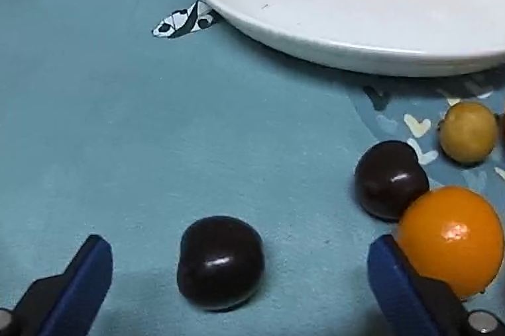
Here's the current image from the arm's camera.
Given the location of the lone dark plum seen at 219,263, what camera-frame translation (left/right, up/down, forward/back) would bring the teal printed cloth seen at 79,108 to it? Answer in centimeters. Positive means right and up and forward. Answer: (8.3, -5.4, -9.4)
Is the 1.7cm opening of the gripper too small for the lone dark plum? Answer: yes
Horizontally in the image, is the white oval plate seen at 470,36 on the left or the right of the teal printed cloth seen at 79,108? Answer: right
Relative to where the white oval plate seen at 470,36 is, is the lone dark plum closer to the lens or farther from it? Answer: closer
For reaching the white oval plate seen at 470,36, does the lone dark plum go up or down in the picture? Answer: up
